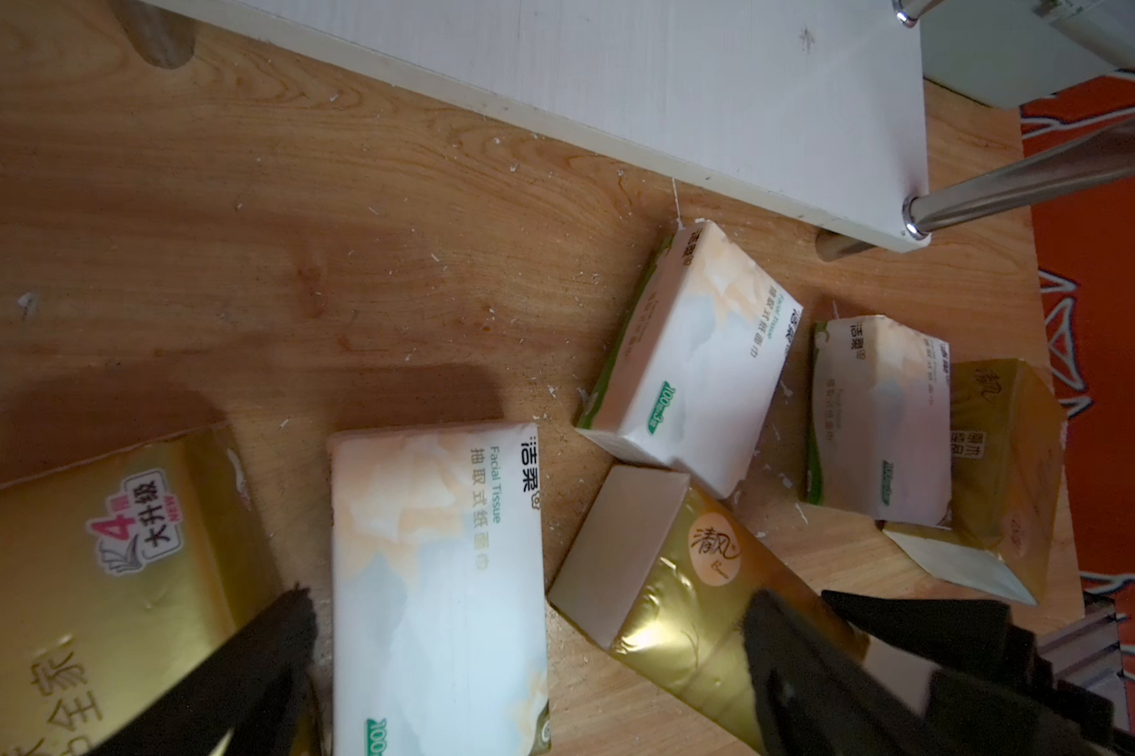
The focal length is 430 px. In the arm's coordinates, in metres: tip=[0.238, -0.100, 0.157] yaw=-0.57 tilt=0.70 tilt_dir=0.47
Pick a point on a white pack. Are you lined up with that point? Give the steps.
White pack: at (433, 580)
Where the gripper would land if it went straight down: (436, 524)
Offset right in the image: about -0.001 m
Offset up in the image: about -0.021 m
Image right, in the arm's axes = (cos(yaw), sin(yaw)) = (cos(-0.57), sin(-0.57)) = (0.842, -0.540)
Image up, in the arm's axes = (-sin(yaw), cos(yaw)) = (0.540, 0.842)
Move = offset right * image right + offset up * image up = -0.001 * (0.842, -0.540) + (-0.021) * (0.540, 0.842) = (-0.012, -0.017) m
Goal = tip + move = (0.238, -0.100) + (-0.012, -0.017) = (0.226, -0.117) m
Distance to move = sqrt((-0.012)^2 + (-0.017)^2) = 0.021 m
Lined up (within 0.02 m)? 0.021 >= 0.02, so no
